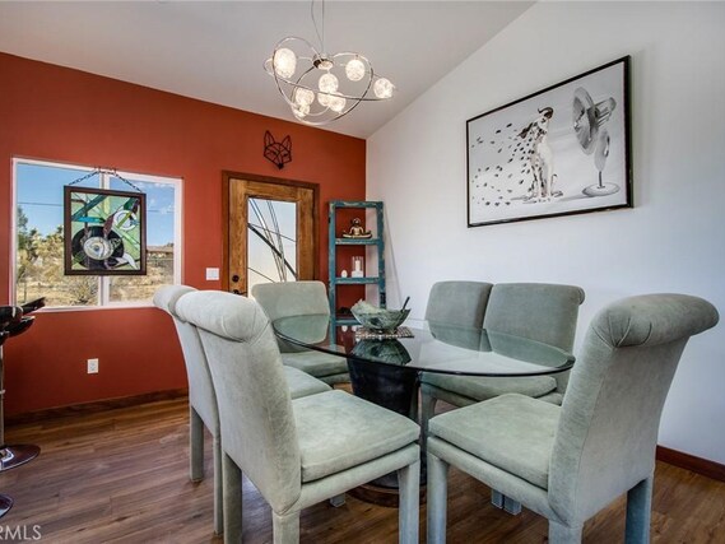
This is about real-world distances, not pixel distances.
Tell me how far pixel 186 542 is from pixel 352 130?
3.99 m

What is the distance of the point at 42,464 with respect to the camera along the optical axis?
224 centimetres

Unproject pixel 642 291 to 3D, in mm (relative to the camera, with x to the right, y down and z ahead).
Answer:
(1712, 116, 2329)

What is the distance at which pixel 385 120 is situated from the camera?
4299mm

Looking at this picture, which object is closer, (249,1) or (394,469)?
(394,469)

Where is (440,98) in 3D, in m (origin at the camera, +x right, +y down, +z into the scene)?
(0.75, -1.67, 3.69)

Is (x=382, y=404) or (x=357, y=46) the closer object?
(x=382, y=404)

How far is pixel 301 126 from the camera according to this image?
13.5ft

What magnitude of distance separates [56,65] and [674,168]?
169 inches

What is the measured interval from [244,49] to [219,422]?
273cm

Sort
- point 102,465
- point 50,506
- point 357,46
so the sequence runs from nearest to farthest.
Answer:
point 50,506
point 102,465
point 357,46

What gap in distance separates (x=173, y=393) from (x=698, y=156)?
13.5ft

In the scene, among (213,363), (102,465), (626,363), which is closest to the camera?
(626,363)

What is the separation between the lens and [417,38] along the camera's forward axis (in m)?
3.05

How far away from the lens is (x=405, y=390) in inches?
76.7

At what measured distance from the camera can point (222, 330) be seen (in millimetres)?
1057

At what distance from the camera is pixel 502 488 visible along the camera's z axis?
1.21 meters

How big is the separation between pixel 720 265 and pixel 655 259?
29 cm

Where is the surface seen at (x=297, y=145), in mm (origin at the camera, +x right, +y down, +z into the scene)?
(-695, -1350, 4097)

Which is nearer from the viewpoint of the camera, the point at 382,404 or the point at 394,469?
the point at 394,469

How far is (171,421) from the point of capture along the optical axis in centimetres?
288

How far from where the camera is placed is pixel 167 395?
3.35 m

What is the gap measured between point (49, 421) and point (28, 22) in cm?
275
